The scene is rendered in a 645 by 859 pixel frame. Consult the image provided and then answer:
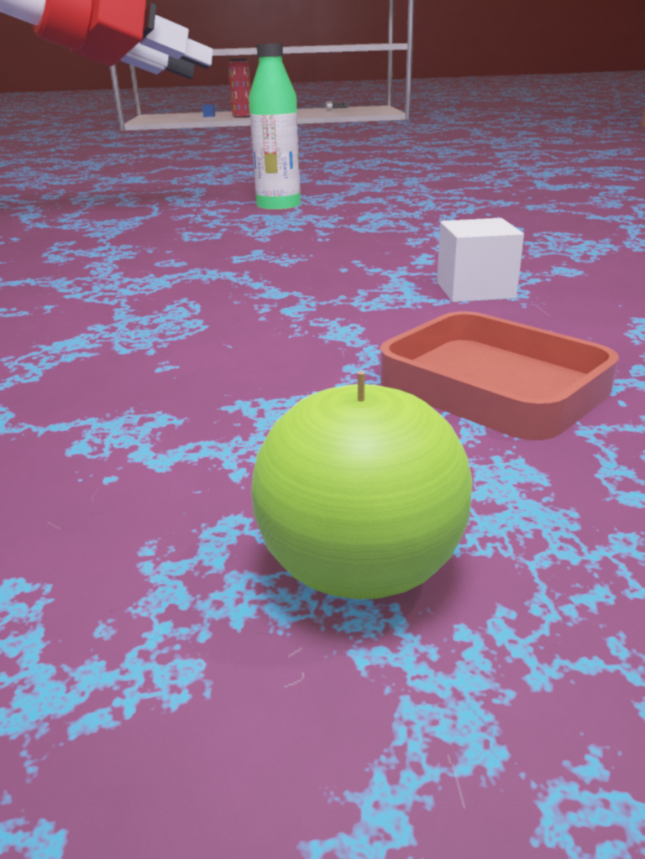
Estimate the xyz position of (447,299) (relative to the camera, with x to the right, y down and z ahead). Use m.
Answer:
(0.097, -0.101, 0.531)

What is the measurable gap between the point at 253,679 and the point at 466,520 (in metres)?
0.088

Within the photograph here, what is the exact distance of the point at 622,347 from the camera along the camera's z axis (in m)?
0.442

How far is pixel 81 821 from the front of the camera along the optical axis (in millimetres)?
181

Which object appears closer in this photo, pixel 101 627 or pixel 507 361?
pixel 101 627

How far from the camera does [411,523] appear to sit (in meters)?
0.211

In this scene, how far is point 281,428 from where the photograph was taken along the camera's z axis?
0.761 feet

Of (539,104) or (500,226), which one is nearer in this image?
(500,226)

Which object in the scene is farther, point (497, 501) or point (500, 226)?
point (500, 226)

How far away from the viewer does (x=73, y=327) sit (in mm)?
501

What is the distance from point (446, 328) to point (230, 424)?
163mm

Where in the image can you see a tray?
(501, 367)

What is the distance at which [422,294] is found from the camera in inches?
21.39

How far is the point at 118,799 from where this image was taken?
18.6 cm

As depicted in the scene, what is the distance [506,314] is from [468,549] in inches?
10.76

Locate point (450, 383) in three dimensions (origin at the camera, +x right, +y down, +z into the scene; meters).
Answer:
(0.068, -0.024, 0.363)

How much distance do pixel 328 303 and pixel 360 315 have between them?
0.124 feet

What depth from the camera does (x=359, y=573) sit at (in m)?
0.216

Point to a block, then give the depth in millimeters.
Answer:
(479,259), 511 millimeters
